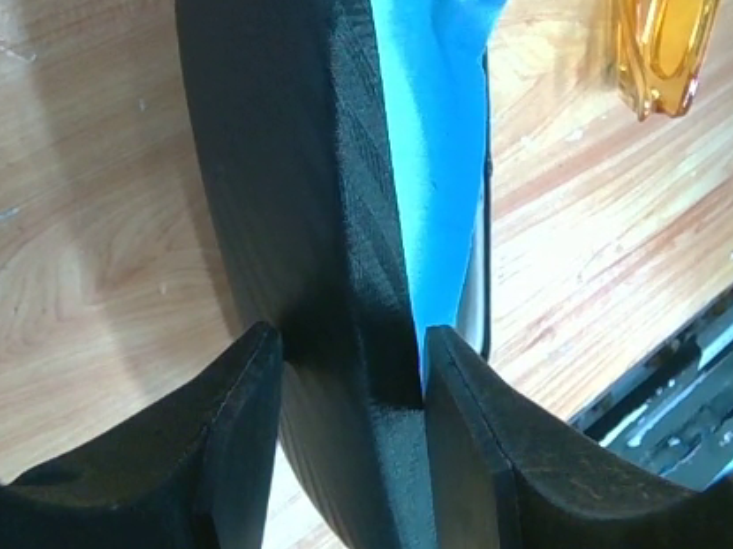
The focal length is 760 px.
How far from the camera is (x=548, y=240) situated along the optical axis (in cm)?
28.2

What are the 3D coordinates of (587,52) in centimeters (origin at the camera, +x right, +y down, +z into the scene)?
(7.4, -7.5, 25.5)

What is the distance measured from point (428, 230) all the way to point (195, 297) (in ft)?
0.204

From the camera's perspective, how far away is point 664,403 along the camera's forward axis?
0.404m

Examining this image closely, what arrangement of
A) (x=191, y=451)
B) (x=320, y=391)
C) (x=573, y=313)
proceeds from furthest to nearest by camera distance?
1. (x=573, y=313)
2. (x=320, y=391)
3. (x=191, y=451)

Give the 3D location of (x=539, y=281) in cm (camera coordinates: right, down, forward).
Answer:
(6.5, 0.2, 28.9)

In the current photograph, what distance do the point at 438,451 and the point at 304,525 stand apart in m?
0.160

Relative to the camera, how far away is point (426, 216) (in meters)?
0.193

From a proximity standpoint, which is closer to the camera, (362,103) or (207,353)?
(362,103)

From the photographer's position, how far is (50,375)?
0.592 ft

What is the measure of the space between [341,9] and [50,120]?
81mm

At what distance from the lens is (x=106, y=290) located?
181 millimetres

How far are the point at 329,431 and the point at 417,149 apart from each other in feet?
0.235

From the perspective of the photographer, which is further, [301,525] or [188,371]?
[301,525]

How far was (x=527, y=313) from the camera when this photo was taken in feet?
0.959

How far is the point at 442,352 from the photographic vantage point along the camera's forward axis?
124 millimetres

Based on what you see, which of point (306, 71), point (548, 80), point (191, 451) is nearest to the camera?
point (191, 451)

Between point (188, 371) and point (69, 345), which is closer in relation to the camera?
point (69, 345)

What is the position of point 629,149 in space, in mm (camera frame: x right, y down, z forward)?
(101, -48, 292)

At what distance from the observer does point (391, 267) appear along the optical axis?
0.415 feet

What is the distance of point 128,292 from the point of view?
18.4 cm

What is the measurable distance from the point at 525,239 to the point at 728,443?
278 mm

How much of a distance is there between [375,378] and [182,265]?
7.7 centimetres
